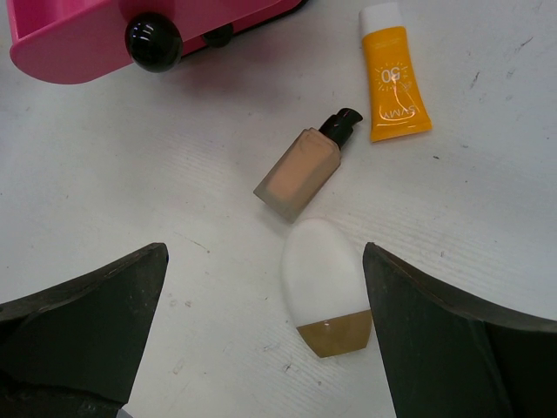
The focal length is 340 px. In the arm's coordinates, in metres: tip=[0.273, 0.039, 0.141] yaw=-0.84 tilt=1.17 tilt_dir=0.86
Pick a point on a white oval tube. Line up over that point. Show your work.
White oval tube: at (323, 284)
Spot straight below the gripper: (311, 273)
Error right in the image ≈ 0.009 m
Error up in the image ≈ -0.008 m
Image right, in the arm's axes = (cos(yaw), sin(yaw)) = (cos(-0.84), sin(-0.84)) = (0.667, -0.745)
Image up, in the arm's axes = (-sin(yaw), cos(yaw)) = (0.745, 0.667)
Move = error right × image right + error up × image up = 0.009 × (0.667, -0.745) + (-0.008) × (0.745, 0.667) = (0.000, -0.012) m
New position = tip + move = (0.273, 0.039) + (0.000, -0.012) = (0.273, 0.027) m
Distance to move = √(0.000² + (-0.012)²) = 0.012 m
Lined up already (within 0.02 m)? 0.012 < 0.02, so yes
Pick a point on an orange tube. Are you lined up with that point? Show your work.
Orange tube: at (398, 86)
Spot straight below the gripper: (311, 273)
Error right in the image ≈ 0.071 m
Error up in the image ≈ 0.142 m
Image right, in the arm's axes = (cos(yaw), sin(yaw)) = (cos(-0.84), sin(-0.84)) = (0.667, -0.745)
Image up, in the arm's axes = (-sin(yaw), cos(yaw)) = (0.745, 0.667)
Move = error right × image right + error up × image up = 0.071 × (0.667, -0.745) + 0.142 × (0.745, 0.667) = (0.153, 0.042) m
New position = tip + move = (0.273, 0.039) + (0.153, 0.042) = (0.426, 0.081) m
Distance to move = √(0.153² + 0.042²) = 0.159 m
Lined up (within 0.02 m)? 0.159 ≥ 0.02, so no
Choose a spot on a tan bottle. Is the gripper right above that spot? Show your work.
Tan bottle: at (298, 172)
Spot straight below the gripper: (311, 273)
Error right in the image ≈ -0.007 m
Error up in the image ≈ 0.075 m
Image right, in the arm's axes = (cos(yaw), sin(yaw)) = (cos(-0.84), sin(-0.84)) = (0.667, -0.745)
Image up, in the arm's axes = (-sin(yaw), cos(yaw)) = (0.745, 0.667)
Move = error right × image right + error up × image up = -0.007 × (0.667, -0.745) + 0.075 × (0.745, 0.667) = (0.051, 0.055) m
New position = tip + move = (0.273, 0.039) + (0.051, 0.055) = (0.324, 0.094) m
Distance to move = √(0.051² + 0.055²) = 0.075 m
Lined up (within 0.02 m)? 0.075 ≥ 0.02, so no
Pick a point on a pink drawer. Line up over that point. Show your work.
Pink drawer: at (78, 44)
Spot straight below the gripper: (311, 273)
Error right in the image ≈ -0.112 m
Error up in the image ≈ 0.123 m
Image right, in the arm's axes = (cos(yaw), sin(yaw)) = (cos(-0.84), sin(-0.84)) = (0.667, -0.745)
Image up, in the arm's axes = (-sin(yaw), cos(yaw)) = (0.745, 0.667)
Move = error right × image right + error up × image up = -0.112 × (0.667, -0.745) + 0.123 × (0.745, 0.667) = (0.017, 0.165) m
New position = tip + move = (0.273, 0.039) + (0.017, 0.165) = (0.290, 0.204) m
Distance to move = √(0.017² + 0.165²) = 0.166 m
Lined up already (within 0.02 m)? 0.166 ≥ 0.02, so no
